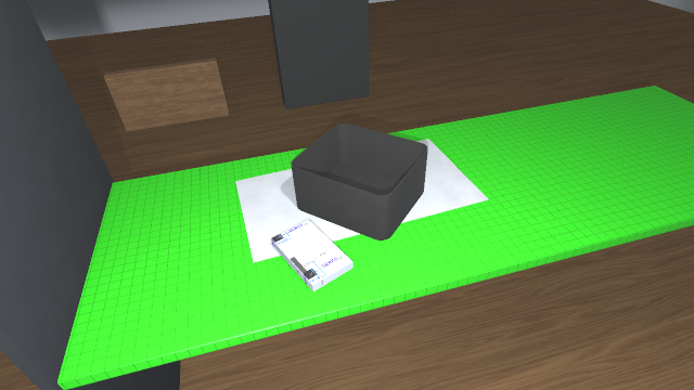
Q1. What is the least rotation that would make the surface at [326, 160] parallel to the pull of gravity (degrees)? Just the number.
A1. 0

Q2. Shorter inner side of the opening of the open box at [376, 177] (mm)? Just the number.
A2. 234

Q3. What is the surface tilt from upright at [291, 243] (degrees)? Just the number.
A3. 90

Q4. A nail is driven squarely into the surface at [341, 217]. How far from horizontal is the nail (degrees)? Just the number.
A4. 0

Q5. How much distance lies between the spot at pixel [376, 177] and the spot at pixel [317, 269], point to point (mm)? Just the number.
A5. 373

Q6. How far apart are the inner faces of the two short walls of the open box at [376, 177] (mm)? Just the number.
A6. 261

